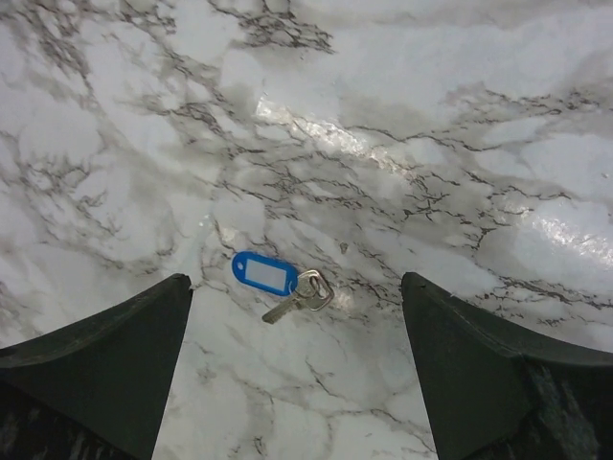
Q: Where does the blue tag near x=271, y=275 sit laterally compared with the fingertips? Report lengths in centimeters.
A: Left by 1.8cm.
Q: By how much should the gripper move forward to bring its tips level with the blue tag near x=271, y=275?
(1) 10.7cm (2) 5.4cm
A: 2
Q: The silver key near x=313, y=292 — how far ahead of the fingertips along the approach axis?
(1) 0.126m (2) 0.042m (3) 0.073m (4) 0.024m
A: 2
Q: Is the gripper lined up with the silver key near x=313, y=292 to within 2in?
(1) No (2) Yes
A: 1
